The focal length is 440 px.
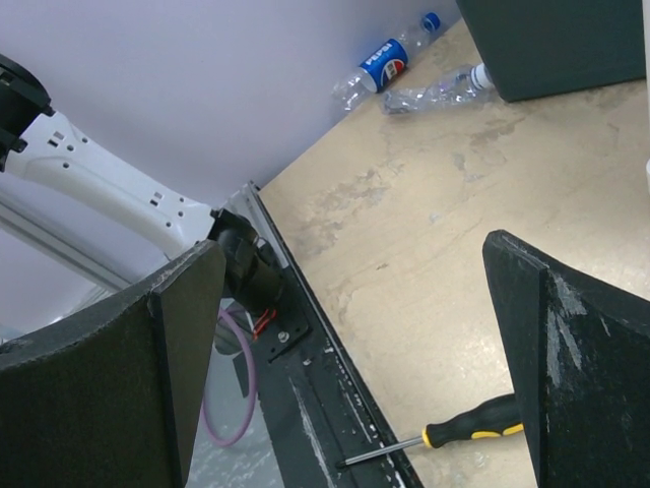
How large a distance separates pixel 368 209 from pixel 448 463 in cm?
34.6

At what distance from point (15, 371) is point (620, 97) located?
23.40 inches

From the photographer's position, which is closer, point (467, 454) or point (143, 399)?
point (143, 399)

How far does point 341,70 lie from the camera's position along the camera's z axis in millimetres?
778

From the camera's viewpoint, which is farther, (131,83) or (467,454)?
(131,83)

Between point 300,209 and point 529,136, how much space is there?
1.162ft

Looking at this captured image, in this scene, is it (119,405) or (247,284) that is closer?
(119,405)

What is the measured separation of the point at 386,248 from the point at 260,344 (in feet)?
0.69

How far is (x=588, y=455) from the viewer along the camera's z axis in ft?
0.27

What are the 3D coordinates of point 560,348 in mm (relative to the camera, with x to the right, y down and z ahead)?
(49, 22, 88)

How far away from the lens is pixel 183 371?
0.396 feet

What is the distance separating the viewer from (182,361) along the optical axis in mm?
121

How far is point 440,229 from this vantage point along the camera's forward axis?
20.92 inches

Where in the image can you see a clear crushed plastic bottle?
(437,89)

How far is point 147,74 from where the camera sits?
671mm

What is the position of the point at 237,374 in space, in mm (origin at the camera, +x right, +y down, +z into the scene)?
(-115, 172, 584)

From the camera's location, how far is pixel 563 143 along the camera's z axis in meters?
0.49

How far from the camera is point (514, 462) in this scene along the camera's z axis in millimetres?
348
